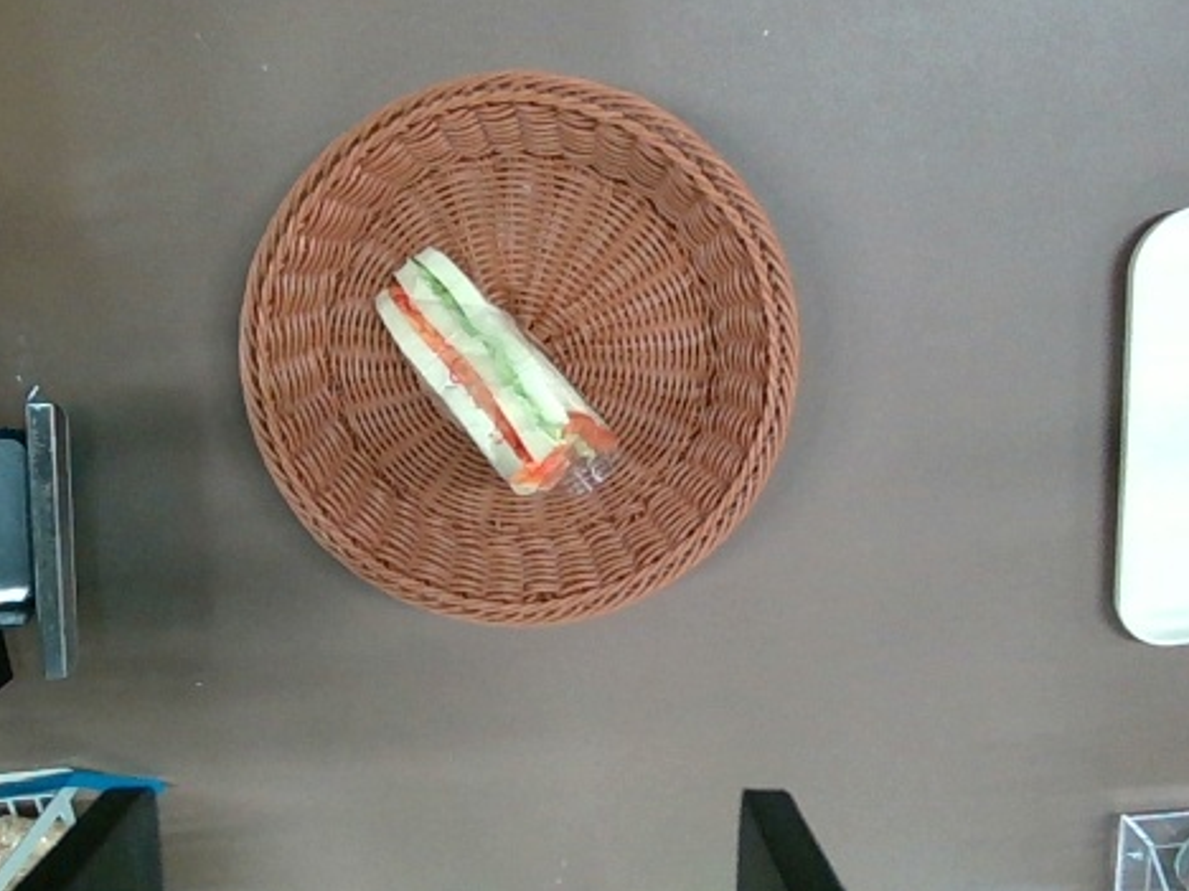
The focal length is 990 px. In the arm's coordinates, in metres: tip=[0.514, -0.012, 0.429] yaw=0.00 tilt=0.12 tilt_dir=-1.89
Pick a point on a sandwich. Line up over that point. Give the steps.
Sandwich: at (491, 374)
Where the gripper would land: (523, 421)
Gap right in the image ≈ -0.016 m
Gap up in the image ≈ 0.019 m
Image right, in the arm's axes = (cos(yaw), sin(yaw)) = (cos(0.00), sin(0.00)) = (1.000, 0.000)
Image up, in the arm's axes = (-sin(yaw), cos(yaw)) = (0.000, 1.000)
Move = gap right × image right + gap up × image up = -0.016 × (1.000, 0.000) + 0.019 × (0.000, 1.000) = (-0.016, 0.019) m
Target = tip + move = (0.514, -0.012) + (-0.016, 0.019) = (0.498, 0.007) m
Length of the move = √((-0.016)² + 0.019²) = 0.025 m
Lined up to begin with (within 0.02 m)? 0.025 ≥ 0.02, so no
